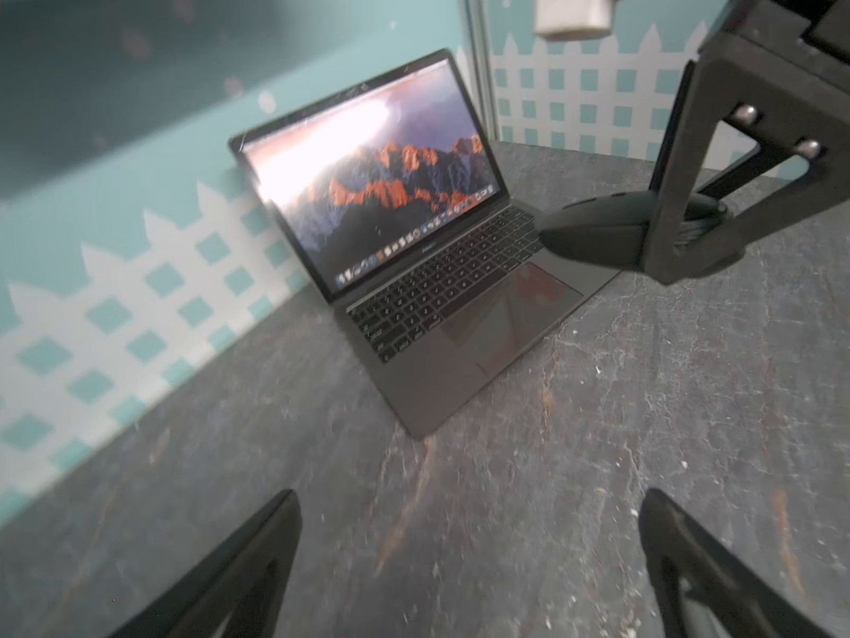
Q: how far from the mouse at (592, 232) are the gripper tips right now
A: 12.8 centimeters.
Q: Is the gripper going to be short of the laptop at (450, 287) even after moving 80 centimeters in the direction it points? Answer yes or no.
A: No.
Q: How far left/right must the TCP travel to sit in line with the laptop at (450, 287)?
A: Left by 2.1 centimeters.
